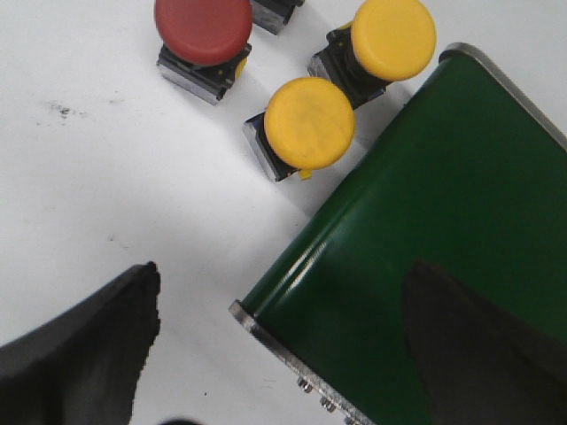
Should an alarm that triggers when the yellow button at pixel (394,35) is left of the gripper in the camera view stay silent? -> yes
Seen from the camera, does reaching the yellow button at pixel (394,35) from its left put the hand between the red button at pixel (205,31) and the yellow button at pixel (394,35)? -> yes
